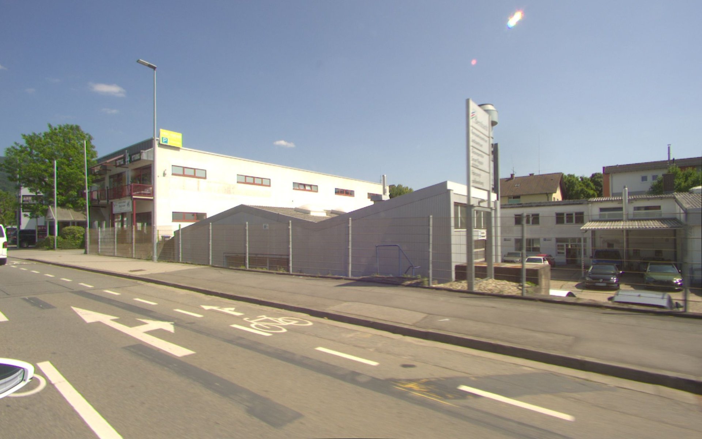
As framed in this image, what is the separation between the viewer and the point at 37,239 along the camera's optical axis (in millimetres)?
36301

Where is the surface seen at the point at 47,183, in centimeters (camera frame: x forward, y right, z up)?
(3466, -2937, 393)

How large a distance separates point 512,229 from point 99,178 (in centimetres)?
4526

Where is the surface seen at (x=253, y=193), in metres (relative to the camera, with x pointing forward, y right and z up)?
(38.50, -10.55, 3.38)

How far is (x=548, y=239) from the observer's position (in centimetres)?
3747

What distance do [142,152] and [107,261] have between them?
15.6 m

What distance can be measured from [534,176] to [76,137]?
6877 cm

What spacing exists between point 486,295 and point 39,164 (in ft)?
122

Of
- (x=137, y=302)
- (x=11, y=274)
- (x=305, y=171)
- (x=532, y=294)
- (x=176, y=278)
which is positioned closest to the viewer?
(x=137, y=302)

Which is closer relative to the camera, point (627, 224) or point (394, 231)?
point (394, 231)

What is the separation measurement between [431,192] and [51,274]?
14285mm

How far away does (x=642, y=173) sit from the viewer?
53804 mm

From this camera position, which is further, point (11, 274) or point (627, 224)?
point (627, 224)

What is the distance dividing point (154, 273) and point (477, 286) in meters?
10.7

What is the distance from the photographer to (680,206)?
27.3 meters

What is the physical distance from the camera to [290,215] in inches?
797

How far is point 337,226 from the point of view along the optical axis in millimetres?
16994

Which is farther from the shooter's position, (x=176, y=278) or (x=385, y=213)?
(x=385, y=213)

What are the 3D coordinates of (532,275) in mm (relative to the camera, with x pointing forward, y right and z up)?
(9622, 4868, -1269)

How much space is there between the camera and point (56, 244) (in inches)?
1141

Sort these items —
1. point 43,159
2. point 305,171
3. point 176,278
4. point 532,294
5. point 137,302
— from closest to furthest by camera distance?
point 137,302
point 532,294
point 176,278
point 43,159
point 305,171

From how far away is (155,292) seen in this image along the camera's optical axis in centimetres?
945

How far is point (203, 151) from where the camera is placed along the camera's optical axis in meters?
34.1
